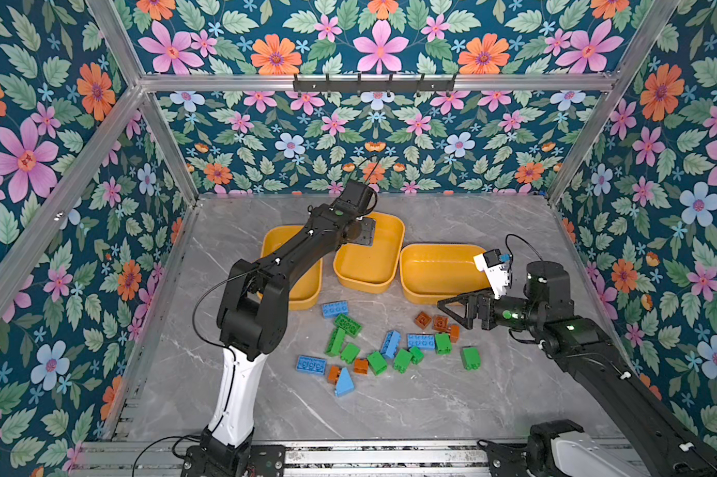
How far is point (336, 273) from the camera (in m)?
0.969
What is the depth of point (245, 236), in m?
1.130
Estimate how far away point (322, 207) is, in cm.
73.9
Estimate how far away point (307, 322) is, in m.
0.952
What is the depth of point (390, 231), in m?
1.123
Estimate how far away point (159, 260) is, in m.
1.089
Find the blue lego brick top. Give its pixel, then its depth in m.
(332, 309), 0.956 m
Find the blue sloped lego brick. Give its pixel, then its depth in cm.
(344, 386), 83.0 cm
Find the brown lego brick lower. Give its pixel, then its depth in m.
(361, 365), 0.875 m
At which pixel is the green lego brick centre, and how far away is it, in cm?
(442, 340), 89.6 cm
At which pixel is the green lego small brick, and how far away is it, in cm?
(402, 357), 86.9 cm
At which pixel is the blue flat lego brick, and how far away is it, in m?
(421, 341), 0.898 m
